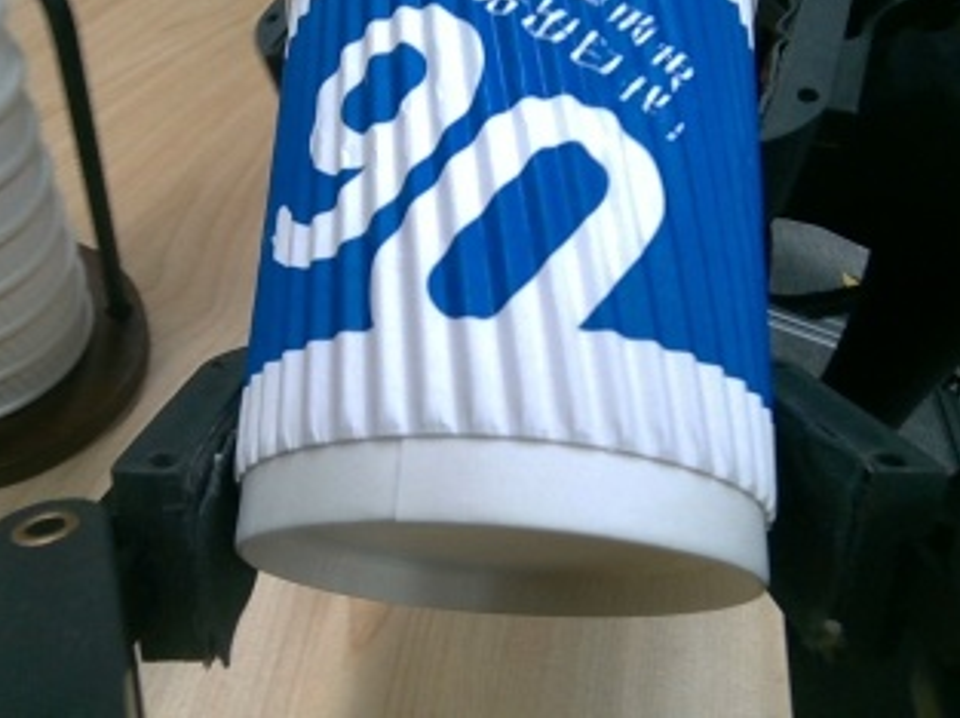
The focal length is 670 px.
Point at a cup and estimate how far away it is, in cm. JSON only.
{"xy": [504, 455], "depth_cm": 5.7}
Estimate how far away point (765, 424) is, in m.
0.069
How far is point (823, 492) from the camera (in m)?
0.073
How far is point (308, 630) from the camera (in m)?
0.188
